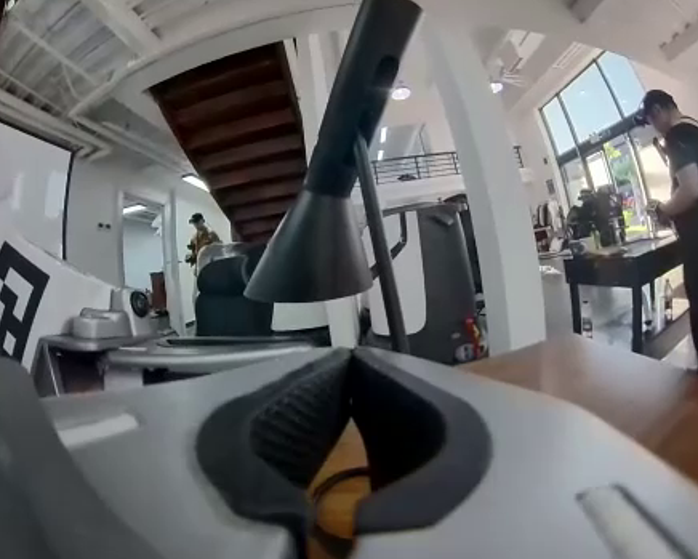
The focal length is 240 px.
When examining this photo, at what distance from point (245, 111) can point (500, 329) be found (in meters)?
2.581

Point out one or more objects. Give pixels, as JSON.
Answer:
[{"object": "dark work table", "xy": [625, 265]}, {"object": "person", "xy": [689, 223]}]

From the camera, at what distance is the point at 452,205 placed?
1.425m

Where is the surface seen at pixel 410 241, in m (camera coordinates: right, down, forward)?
(0.389, -0.235, 1.477)

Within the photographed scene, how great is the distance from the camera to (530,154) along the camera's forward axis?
460.0 centimetres

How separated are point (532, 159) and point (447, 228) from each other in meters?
5.670

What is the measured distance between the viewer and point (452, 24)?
2.848 feet

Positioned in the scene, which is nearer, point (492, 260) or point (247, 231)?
point (492, 260)

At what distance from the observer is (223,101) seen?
5.427 feet

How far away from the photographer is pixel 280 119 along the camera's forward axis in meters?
1.859

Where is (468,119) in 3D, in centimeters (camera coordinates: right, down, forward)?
(58.9, -75.6, 93.0)

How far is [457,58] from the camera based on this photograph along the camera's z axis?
2.915 ft

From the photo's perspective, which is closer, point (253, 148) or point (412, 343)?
point (412, 343)

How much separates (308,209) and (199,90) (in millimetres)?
2397

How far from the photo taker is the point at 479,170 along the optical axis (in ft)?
3.235

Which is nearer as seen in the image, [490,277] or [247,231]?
[490,277]

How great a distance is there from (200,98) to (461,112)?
7.245 feet

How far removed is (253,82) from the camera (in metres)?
1.575
